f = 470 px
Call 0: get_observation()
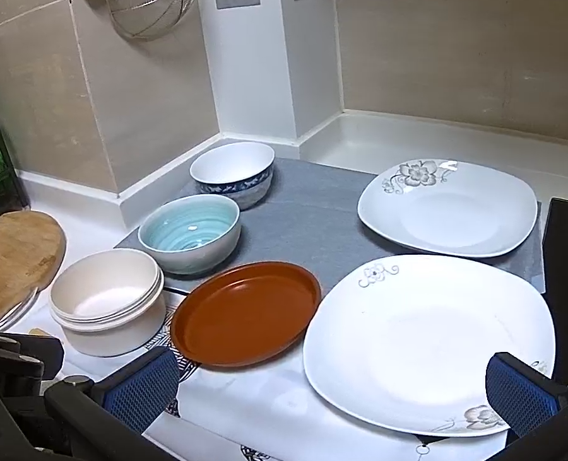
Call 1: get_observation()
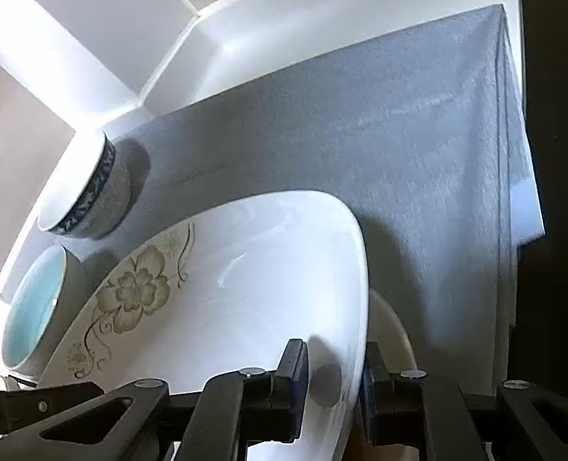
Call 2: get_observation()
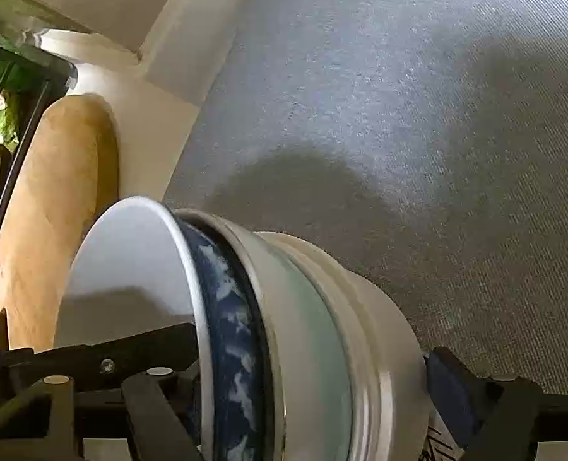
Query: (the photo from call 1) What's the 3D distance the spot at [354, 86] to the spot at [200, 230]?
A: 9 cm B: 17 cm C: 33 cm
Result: B: 17 cm
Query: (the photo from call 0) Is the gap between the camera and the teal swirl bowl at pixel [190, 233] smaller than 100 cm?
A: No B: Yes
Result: B: Yes
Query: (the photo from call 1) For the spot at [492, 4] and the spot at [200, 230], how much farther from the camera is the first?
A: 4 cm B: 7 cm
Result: B: 7 cm
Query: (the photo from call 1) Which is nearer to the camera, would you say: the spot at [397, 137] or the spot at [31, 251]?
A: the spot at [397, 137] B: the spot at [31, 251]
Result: A: the spot at [397, 137]
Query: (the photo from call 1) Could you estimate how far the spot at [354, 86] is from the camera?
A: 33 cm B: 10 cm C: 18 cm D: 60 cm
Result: A: 33 cm
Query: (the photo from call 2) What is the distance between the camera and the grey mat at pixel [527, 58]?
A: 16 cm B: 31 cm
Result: A: 16 cm
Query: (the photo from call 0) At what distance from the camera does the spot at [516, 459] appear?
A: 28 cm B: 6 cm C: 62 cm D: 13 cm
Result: B: 6 cm
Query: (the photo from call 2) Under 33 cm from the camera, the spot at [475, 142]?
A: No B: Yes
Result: B: Yes
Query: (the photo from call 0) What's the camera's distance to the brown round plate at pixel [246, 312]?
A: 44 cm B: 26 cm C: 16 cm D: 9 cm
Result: A: 44 cm
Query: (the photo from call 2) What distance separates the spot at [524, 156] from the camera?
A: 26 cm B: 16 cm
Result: B: 16 cm
